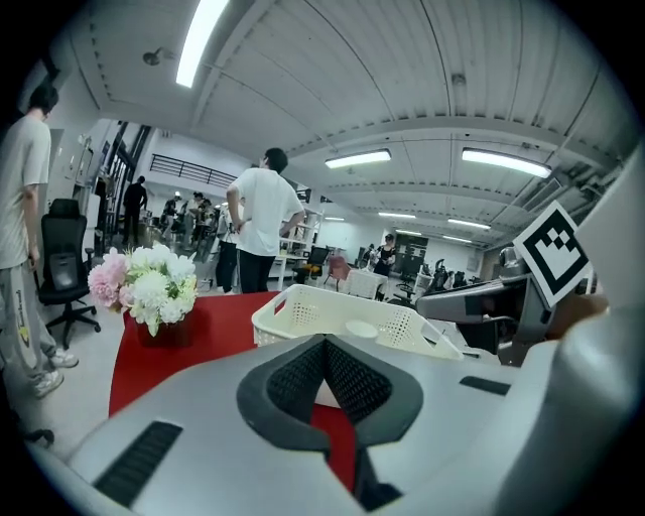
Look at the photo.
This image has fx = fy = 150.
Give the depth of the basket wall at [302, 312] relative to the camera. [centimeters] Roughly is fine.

Estimated at 43 cm.

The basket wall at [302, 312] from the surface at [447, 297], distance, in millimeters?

Estimated: 378 mm.

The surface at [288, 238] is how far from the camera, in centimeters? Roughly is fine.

Depth: 337 cm.

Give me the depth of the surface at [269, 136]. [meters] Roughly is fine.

It's 2.30 m away.

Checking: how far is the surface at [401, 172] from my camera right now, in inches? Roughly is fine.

I'd estimate 105 in.

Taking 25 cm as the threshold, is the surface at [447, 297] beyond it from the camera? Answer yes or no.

no

